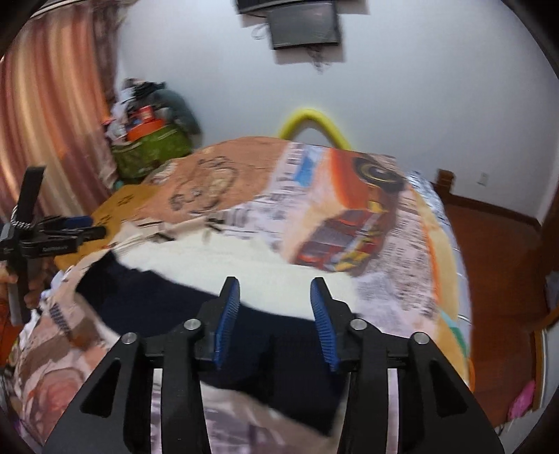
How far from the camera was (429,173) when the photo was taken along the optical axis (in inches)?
43.78

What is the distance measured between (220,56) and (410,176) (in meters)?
1.378

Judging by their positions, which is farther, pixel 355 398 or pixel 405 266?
pixel 405 266

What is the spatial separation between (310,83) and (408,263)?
3.999 ft

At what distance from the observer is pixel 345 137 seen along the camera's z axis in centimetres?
120.7

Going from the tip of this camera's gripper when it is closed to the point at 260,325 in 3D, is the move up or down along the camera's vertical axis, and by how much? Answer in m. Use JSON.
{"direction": "down", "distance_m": 0.061}

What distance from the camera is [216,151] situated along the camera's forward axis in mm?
685

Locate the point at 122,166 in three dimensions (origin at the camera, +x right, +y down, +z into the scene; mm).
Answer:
(-1272, -556, 1437)

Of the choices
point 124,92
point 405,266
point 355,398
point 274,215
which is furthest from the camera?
point 124,92

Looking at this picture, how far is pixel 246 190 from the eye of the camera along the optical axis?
1.700ft

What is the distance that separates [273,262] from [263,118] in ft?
4.282

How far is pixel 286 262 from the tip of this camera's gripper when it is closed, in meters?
0.150

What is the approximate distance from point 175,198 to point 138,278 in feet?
1.213

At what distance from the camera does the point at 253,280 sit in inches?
10.42

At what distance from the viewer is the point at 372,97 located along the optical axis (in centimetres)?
96.3

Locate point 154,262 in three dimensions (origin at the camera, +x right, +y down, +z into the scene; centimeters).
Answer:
(-19.6, 5.1, 31.7)

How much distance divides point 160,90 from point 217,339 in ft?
5.657

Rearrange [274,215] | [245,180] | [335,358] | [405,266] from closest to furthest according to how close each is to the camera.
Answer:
[335,358]
[405,266]
[274,215]
[245,180]

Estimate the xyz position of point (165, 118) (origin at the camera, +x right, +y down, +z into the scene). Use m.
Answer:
(-0.805, -0.848, 1.295)

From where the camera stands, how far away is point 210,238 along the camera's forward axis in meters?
0.371

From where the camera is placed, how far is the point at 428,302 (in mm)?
192

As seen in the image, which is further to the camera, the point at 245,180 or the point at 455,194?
the point at 455,194

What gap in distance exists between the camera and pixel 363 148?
47.50 inches

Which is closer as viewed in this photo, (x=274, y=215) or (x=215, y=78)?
(x=274, y=215)

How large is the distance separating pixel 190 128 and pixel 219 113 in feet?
0.897

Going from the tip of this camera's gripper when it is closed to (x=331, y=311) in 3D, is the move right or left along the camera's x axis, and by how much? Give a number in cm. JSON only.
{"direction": "right", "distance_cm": 2.5}

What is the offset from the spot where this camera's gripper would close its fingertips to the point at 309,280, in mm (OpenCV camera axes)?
(43, 21, 122)
